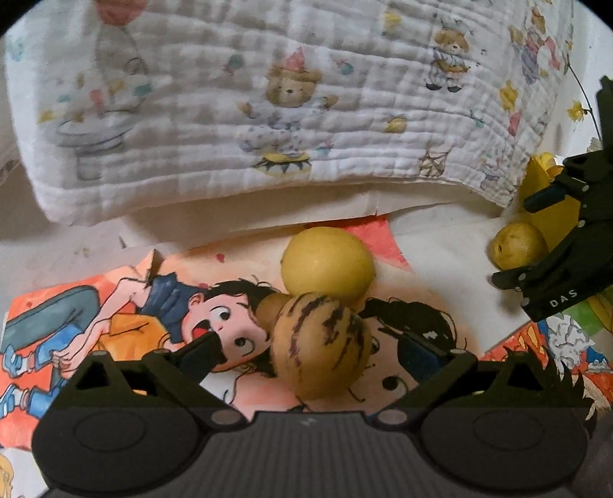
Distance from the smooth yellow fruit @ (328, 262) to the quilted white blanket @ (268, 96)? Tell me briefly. About 10.0 cm apart.
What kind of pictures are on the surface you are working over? The surface is covered with colorful cartoon drawings of characters.
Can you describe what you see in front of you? I see a few round, yellowish items, one of them with dark stripes, around a surface printed with colorful cartoon characters. Behind them hangs a pale quilted cloth decorated with teddy bears. Black gripper parts show at the bottom, and another black robotic piece is on the right.
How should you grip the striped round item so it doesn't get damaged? Gently, around its sides
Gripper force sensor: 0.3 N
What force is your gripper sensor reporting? My gripper force sensor is reporting 0.3 N.
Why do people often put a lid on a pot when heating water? A lid traps heat and steam, so the water boils faster and uses less energy.
